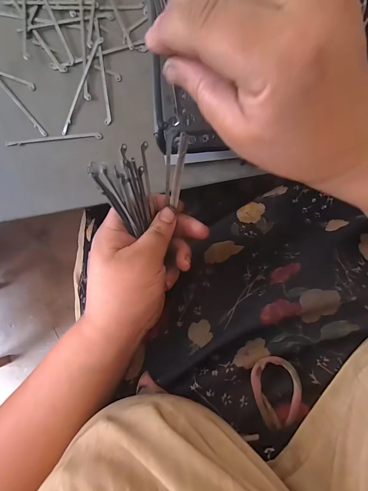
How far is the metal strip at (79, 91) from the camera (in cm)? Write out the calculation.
Edge pixels: (100, 37), (62, 135)
True span ≈ 11.7 cm
Span in the image = √((100 - 62)² + (135 - 37)²) = 105 px
Focal length ≈ 270 px
Distance from the camera = focal length × true span / span in the image = 270 × 11.7 / 105 = 30.1 cm
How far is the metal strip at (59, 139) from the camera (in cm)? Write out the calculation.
Edge pixels: (5, 143), (102, 135)
True span ≈ 11.2 cm
Span in the image = √((102 - 5)² + (143 - 135)²) = 97 px
Distance from the camera = focal length × true span / span in the image = 270 × 11.2 / 97 = 31.2 cm
